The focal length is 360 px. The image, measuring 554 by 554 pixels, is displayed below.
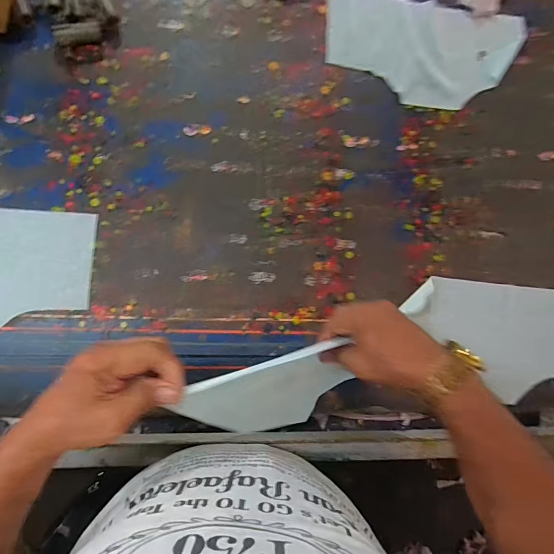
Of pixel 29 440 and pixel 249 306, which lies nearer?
pixel 29 440

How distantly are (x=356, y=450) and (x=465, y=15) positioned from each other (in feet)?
2.22

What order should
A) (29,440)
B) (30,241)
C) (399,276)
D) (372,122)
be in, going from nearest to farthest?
(29,440) → (30,241) → (399,276) → (372,122)

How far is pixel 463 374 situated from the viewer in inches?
13.73

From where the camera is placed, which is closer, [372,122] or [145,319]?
[145,319]

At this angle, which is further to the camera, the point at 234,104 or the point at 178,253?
the point at 234,104

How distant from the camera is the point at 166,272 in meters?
0.46

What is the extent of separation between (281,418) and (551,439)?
435mm

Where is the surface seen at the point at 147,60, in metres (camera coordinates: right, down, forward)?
(-0.180, -0.293, 0.518)

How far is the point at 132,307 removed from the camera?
43.9 centimetres

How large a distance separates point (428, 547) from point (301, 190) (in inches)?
62.29

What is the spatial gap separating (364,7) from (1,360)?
69.1 cm

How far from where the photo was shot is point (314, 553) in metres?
0.22

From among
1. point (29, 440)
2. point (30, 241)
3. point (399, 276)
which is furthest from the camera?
point (399, 276)

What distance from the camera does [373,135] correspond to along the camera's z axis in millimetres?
571

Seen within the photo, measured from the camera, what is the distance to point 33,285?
419 mm

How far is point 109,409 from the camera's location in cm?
25.7

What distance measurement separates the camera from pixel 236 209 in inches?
19.58

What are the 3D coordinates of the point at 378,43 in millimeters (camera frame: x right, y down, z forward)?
(144, -338, 597)

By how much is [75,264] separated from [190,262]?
0.14m

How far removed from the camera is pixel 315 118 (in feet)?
1.83

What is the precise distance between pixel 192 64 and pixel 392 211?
34.5 cm

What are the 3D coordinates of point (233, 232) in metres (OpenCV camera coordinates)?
(-0.060, -0.057, 0.490)
